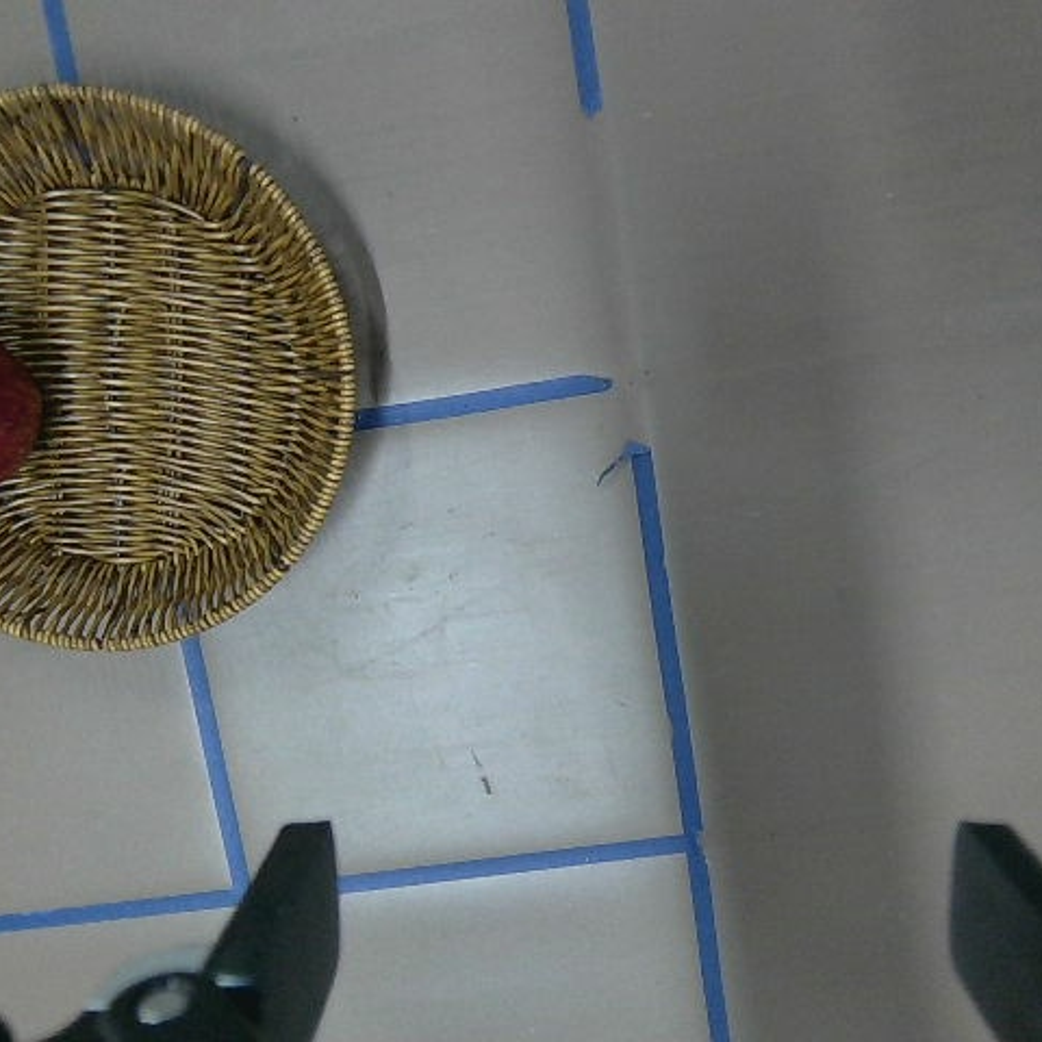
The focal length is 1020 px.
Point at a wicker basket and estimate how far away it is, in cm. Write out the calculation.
Location: (79, 222)
Endpoints: (97, 90), (97, 647)
Size in the image = 647 - 90 = 557 px
True size: about 24.3 cm
Depth = focal length * true size / size in the image = 1020 * 24.3 / 557 = 44.5 cm
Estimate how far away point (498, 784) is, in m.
0.505
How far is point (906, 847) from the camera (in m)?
0.502
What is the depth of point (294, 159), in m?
0.463
